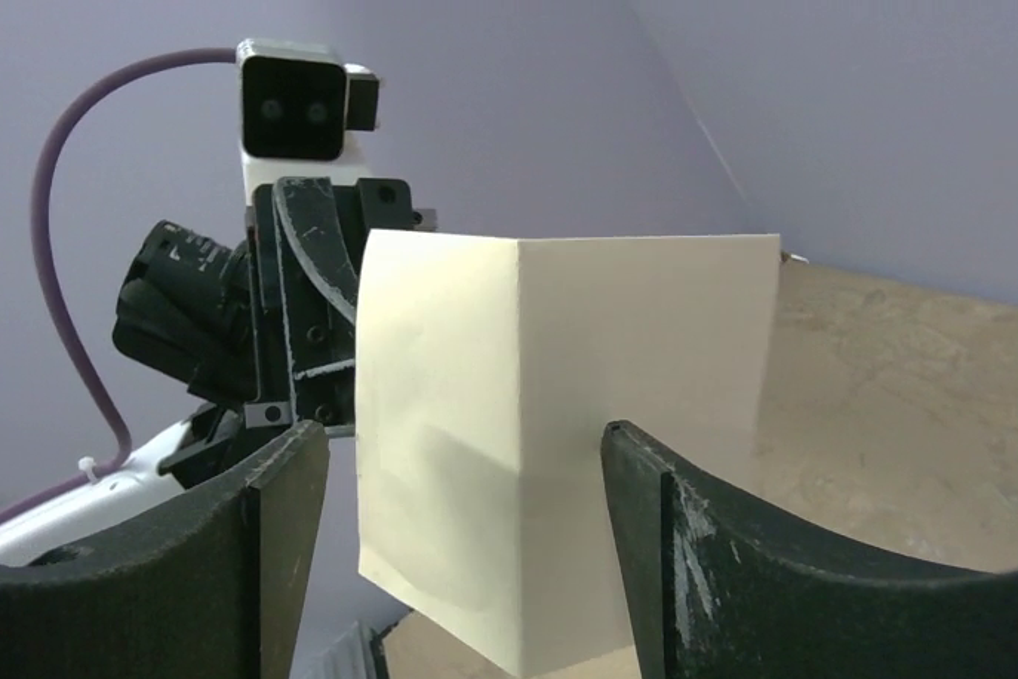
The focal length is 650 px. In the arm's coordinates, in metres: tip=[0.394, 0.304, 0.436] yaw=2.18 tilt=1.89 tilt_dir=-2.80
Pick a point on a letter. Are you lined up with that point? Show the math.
Letter: at (544, 430)
Going straight down, the gripper lands at: (480, 497)
Error right in the image ≈ 0.022 m
Error up in the image ≈ -0.001 m
Image right, in the arm's axes = (cos(yaw), sin(yaw)) = (cos(2.18), sin(2.18)) = (-0.572, 0.820)
Image up, in the arm's axes = (-sin(yaw), cos(yaw)) = (-0.820, -0.572)
Move = error right · image right + error up · image up = 0.022 · (-0.572, 0.820) + (-0.001) · (-0.820, -0.572) = (-0.012, 0.019) m
Goal = tip + move = (0.394, 0.304) + (-0.012, 0.019) = (0.382, 0.323) m
Distance to move = √((-0.012)² + 0.019²) = 0.022 m
Lined up (within 0.02 m)? 0.022 ≥ 0.02, so no
